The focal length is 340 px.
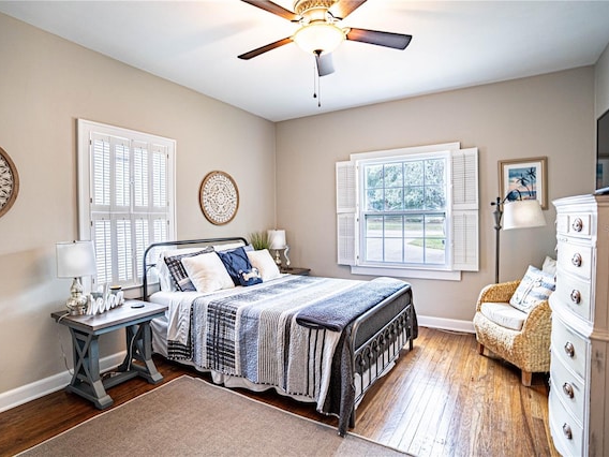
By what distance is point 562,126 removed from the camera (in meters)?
3.57

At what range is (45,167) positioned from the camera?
266cm

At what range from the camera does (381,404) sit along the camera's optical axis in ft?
8.12

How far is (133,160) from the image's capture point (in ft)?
10.8

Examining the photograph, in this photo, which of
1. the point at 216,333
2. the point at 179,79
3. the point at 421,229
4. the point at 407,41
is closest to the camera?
the point at 407,41

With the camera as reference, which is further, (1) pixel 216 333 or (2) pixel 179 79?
(2) pixel 179 79

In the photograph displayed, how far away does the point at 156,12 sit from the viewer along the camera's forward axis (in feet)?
8.09

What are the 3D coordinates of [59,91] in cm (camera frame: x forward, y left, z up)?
(275, 200, 111)

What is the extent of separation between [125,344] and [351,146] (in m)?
3.55

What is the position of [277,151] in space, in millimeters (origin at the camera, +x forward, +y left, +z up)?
(5314, 428, 1197)

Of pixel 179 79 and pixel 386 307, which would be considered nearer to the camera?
pixel 386 307

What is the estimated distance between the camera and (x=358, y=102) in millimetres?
4449

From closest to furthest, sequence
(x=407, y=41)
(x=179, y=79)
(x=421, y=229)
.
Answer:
(x=407, y=41) < (x=179, y=79) < (x=421, y=229)

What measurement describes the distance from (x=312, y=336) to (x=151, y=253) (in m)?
2.06

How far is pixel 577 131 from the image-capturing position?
3519 mm

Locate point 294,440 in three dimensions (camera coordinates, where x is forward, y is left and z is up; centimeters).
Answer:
(206, 6, -128)

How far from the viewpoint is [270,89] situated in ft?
13.0

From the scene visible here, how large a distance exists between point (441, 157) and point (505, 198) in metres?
0.85

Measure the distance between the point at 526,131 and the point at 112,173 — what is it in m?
4.25

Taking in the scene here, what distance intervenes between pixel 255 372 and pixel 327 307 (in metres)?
0.72

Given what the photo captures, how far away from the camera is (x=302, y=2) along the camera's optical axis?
2025 mm

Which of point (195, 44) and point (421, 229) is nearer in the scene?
point (195, 44)

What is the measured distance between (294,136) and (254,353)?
350 centimetres
